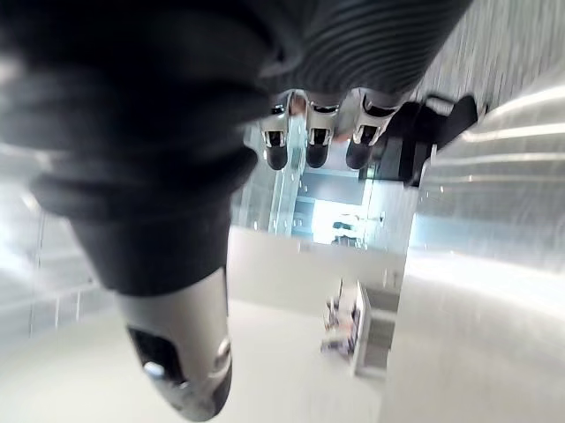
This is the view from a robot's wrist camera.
1. Tell me whether point column 482, row 276 is closer to the camera than point column 257, row 43. Yes or no?
no
2. Which is further into the scene, point column 385, row 16 or point column 469, row 382?
point column 469, row 382
3. I need to know: is point column 508, row 344 over 400 millimeters from the camera? Yes or no?
no
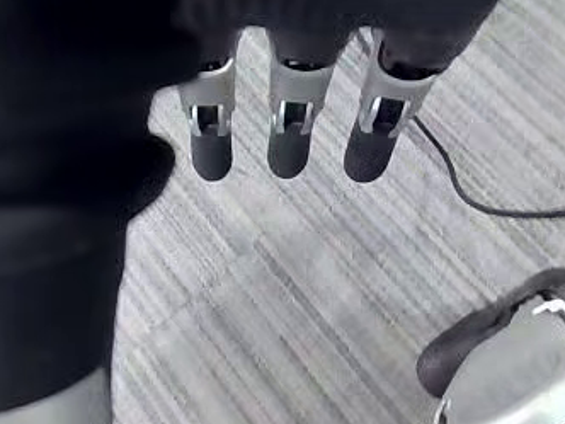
4. Tell me whether point column 51, row 191 is closer to the camera than point column 479, row 50. Yes or no?
yes
5. Which is further into the scene, point column 472, row 4 or point column 259, row 256?
point column 259, row 256
6. I need to know: is point column 412, row 404 over 800 millimeters from the camera? Yes or no?
no
